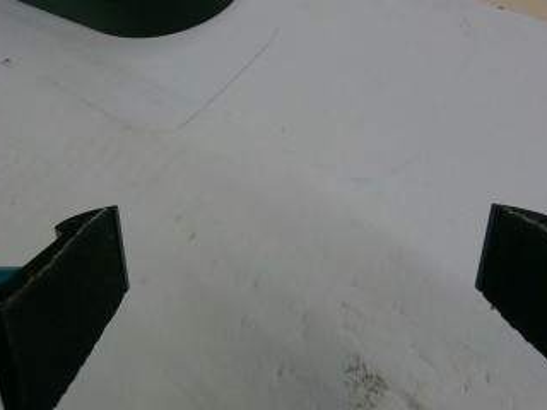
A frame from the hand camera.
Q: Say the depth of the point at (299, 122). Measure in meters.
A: 0.235 m
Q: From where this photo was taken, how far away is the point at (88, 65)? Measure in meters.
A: 0.270 m
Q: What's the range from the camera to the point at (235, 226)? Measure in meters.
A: 0.199 m
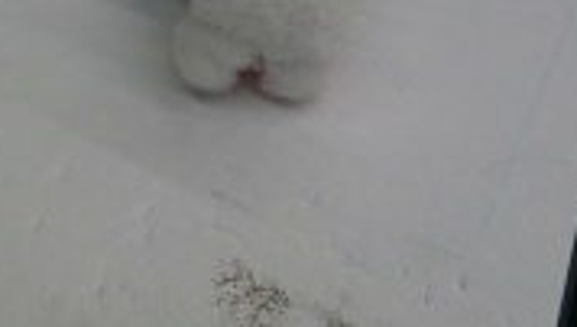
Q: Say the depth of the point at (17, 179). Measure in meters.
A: 0.188 m
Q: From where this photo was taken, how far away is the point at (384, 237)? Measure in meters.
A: 0.189 m
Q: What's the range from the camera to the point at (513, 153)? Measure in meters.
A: 0.216 m
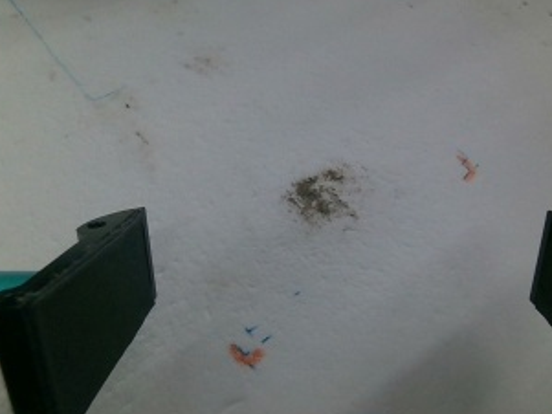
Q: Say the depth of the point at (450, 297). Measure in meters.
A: 0.118 m
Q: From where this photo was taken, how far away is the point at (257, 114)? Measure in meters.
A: 0.149 m
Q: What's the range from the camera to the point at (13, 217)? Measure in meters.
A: 0.125 m
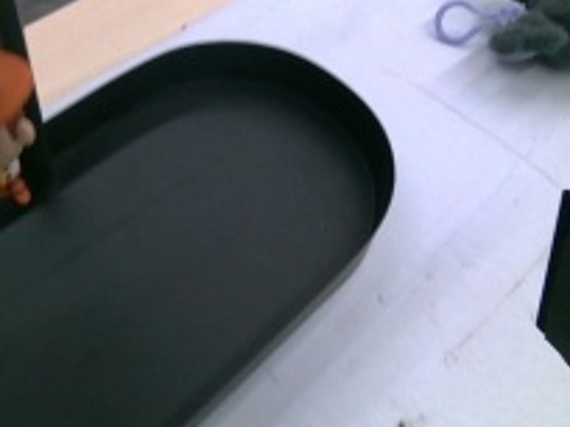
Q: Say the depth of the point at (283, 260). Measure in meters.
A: 0.302 m
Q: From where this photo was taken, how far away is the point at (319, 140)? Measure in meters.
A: 0.345 m
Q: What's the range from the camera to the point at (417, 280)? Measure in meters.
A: 0.309 m
